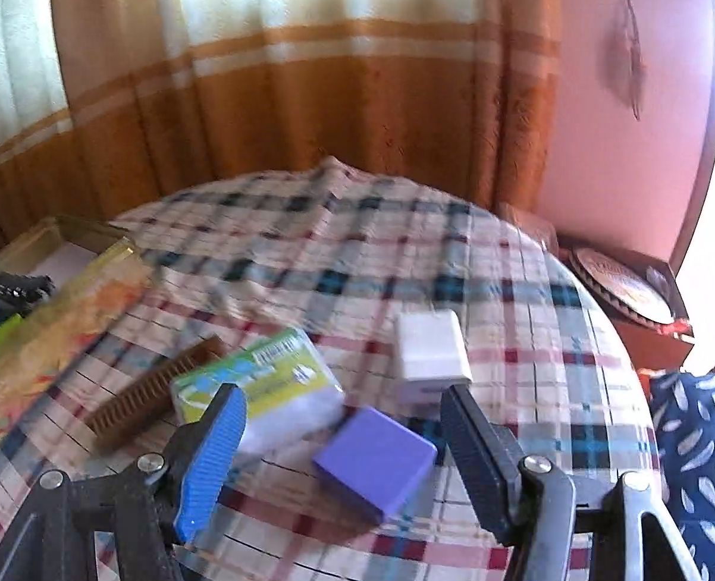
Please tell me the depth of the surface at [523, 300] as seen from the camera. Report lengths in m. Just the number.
0.219
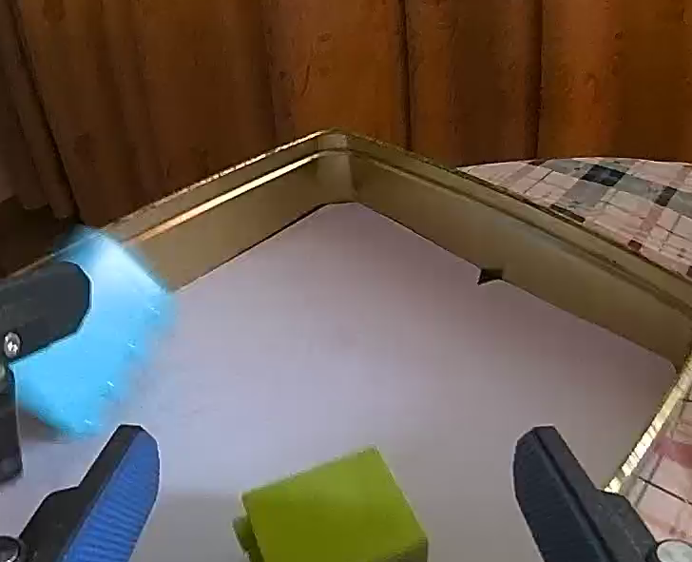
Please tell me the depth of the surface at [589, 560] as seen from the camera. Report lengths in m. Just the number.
0.075
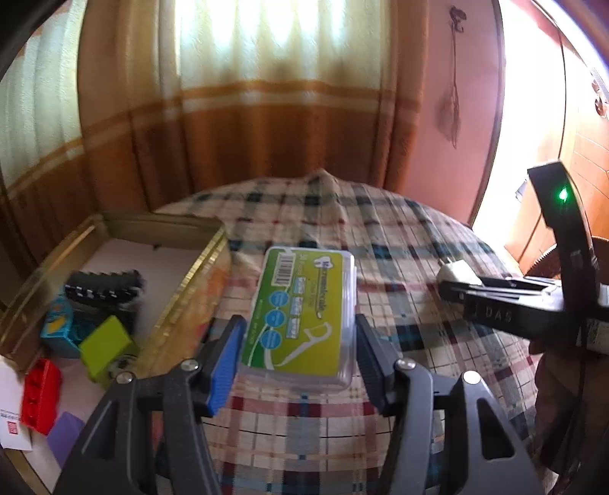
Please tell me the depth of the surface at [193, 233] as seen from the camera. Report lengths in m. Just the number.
0.205
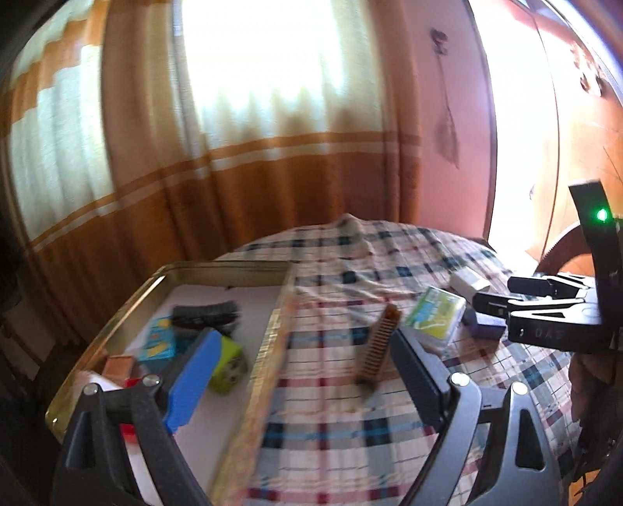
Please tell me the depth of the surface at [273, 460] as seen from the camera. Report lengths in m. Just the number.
0.135
